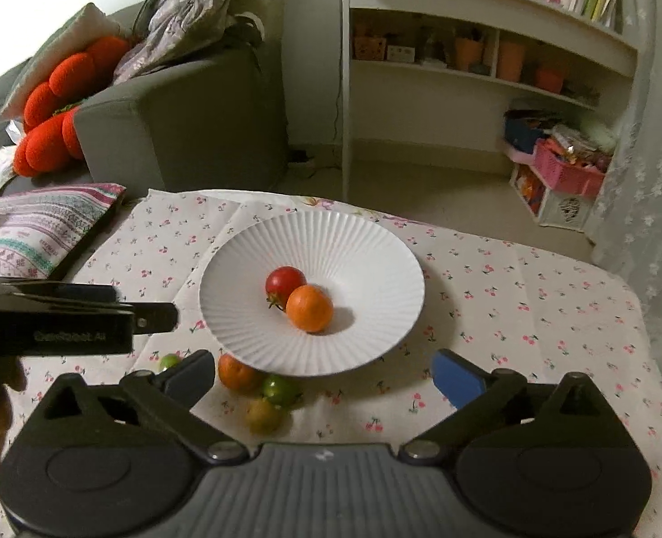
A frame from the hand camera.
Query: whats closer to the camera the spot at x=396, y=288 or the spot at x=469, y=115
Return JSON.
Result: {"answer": "spot at x=396, y=288"}
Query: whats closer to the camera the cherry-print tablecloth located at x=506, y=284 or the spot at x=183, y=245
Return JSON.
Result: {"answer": "cherry-print tablecloth located at x=506, y=284"}
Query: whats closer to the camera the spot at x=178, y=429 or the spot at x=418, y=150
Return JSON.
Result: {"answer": "spot at x=178, y=429"}
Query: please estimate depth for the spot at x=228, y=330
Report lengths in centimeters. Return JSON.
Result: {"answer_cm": 27.2}
